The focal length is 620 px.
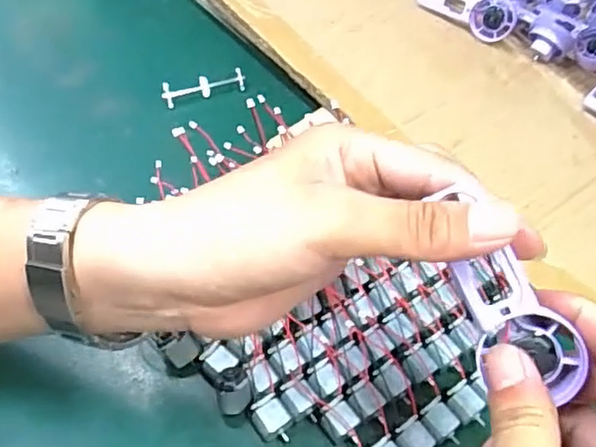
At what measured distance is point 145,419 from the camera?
0.364 meters

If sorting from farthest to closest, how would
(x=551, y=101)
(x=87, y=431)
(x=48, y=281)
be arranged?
(x=551, y=101)
(x=87, y=431)
(x=48, y=281)

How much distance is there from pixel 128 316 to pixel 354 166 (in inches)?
4.31

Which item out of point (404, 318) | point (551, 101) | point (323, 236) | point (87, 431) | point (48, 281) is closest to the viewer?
point (323, 236)

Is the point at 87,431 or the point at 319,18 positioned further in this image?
the point at 319,18

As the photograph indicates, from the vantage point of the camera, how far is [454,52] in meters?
0.571

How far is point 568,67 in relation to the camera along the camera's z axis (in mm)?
579

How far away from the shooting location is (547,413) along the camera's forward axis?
0.219m

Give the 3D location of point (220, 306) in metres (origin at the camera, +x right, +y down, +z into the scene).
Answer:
(-0.030, 0.032, 0.237)

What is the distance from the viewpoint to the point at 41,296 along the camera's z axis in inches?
10.07

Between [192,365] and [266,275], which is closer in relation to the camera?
[266,275]

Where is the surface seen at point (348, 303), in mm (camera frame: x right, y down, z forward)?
(32, 50, 391)

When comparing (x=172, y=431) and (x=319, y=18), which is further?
(x=319, y=18)

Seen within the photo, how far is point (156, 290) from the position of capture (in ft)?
0.757

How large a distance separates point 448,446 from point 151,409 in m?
0.174

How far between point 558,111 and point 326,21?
0.732 ft

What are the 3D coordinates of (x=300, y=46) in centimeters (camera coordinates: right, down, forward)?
(0.2, -14.9, 51.8)

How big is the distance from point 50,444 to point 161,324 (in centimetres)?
15.7

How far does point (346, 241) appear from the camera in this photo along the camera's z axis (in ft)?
0.693

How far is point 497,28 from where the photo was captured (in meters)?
0.572

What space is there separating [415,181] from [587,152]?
339 mm

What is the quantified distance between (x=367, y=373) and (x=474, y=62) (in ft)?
1.083

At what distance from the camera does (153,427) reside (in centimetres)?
36.1
